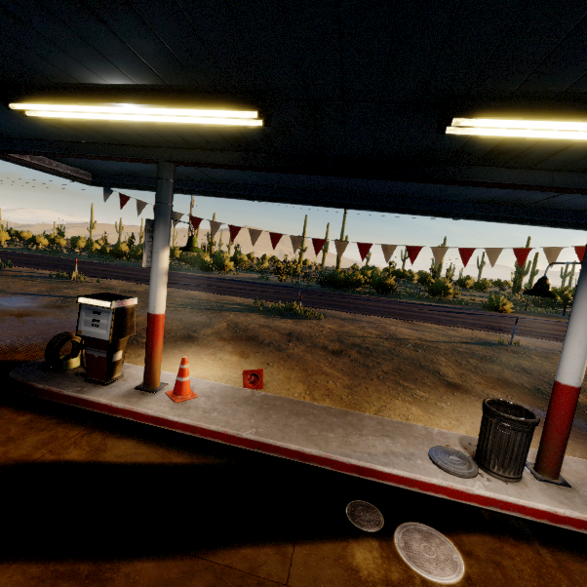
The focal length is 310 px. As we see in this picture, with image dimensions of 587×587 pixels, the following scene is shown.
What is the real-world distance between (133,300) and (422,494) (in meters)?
5.42

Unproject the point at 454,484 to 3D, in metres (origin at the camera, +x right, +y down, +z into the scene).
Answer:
(2.07, 2.45, 4.05)

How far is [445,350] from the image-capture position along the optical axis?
10.5 metres

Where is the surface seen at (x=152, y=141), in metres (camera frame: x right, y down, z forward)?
(-2.17, -2.32, 4.75)

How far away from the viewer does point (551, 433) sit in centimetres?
436

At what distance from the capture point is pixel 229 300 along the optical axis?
50.1ft

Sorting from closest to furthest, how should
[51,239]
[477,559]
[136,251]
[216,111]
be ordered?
1. [216,111]
2. [477,559]
3. [136,251]
4. [51,239]

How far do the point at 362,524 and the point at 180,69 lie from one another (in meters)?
4.88

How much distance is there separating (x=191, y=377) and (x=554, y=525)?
5806 millimetres

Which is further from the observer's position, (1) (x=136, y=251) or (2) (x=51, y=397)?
(1) (x=136, y=251)

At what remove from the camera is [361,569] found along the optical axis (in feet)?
9.71

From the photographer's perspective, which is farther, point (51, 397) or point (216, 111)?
point (51, 397)

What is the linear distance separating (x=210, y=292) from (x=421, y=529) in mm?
14895

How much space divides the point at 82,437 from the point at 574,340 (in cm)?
680

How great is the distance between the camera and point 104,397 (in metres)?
5.03

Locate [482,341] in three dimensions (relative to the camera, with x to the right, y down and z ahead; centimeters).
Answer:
(730, 188, 1223)

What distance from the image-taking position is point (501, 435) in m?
4.21

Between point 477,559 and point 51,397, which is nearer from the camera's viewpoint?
point 477,559

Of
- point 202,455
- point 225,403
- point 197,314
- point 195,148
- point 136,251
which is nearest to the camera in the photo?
point 202,455

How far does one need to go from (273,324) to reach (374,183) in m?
7.05

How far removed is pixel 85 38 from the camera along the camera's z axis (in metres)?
2.38

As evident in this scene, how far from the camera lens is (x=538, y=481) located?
4342mm

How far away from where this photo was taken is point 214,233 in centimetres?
743
